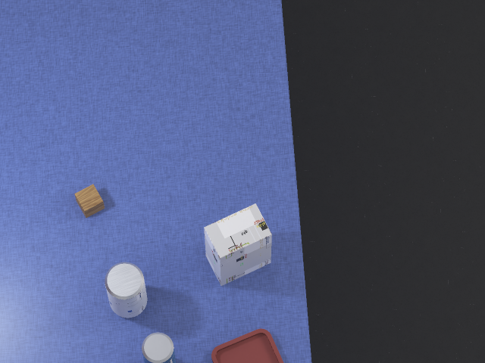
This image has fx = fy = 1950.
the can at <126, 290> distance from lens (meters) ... 3.27
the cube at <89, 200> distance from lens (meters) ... 3.42
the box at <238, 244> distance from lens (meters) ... 3.26
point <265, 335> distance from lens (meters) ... 3.37
